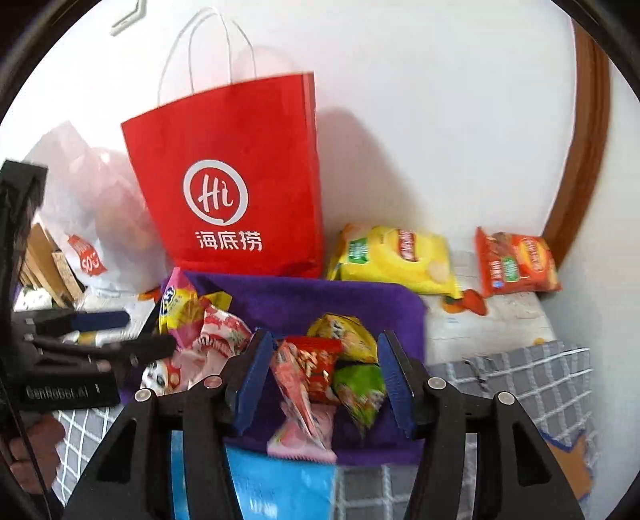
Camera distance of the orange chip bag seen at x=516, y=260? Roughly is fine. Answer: 32 centimeters
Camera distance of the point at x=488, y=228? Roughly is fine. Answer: 37 centimeters
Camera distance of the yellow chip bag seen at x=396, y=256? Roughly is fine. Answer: 33 centimeters
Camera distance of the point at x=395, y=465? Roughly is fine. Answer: 17 centimeters
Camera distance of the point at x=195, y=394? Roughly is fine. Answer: 6 centimeters
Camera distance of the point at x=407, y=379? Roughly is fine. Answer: 8 centimeters
